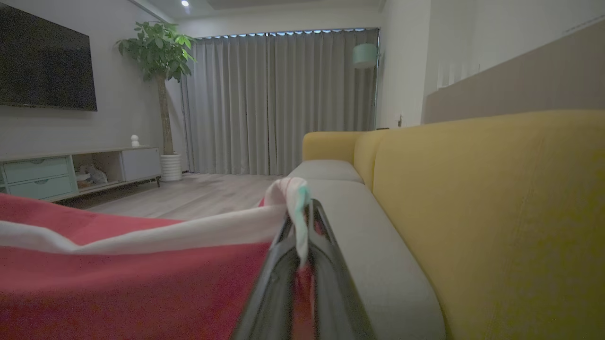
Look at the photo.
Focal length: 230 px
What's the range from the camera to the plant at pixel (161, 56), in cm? 262.3 cm
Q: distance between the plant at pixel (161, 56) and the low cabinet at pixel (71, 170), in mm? 1618 mm
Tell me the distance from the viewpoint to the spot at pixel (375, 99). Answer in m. 3.264 m
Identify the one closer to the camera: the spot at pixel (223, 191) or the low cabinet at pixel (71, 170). The low cabinet at pixel (71, 170)
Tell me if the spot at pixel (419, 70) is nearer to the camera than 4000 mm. Yes
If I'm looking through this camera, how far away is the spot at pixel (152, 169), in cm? 263.2 cm
